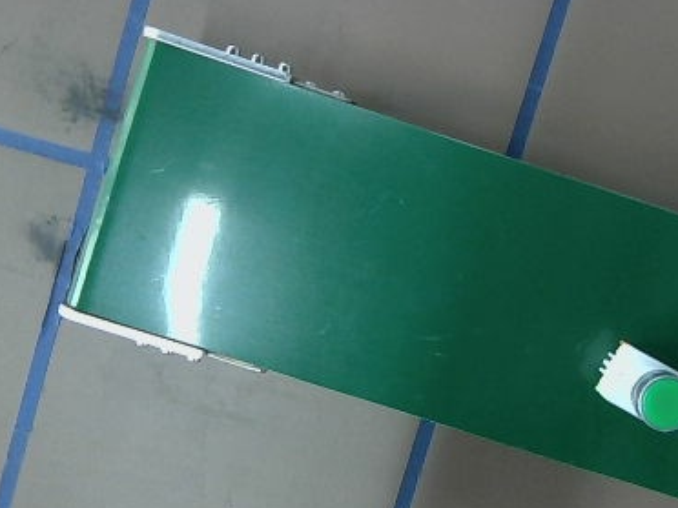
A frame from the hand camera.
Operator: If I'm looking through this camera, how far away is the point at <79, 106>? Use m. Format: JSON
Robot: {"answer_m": 0.532}
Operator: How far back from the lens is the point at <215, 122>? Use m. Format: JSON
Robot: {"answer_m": 0.456}
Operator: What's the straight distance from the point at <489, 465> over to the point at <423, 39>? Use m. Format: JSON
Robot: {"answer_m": 0.268}
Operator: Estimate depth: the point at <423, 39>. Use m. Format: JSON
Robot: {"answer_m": 0.508}
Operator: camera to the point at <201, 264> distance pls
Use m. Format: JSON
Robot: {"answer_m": 0.463}
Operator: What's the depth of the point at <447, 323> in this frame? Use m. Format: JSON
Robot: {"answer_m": 0.452}
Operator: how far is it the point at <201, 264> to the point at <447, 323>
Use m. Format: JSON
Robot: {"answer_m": 0.136}
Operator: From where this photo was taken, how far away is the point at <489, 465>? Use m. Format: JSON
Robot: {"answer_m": 0.525}
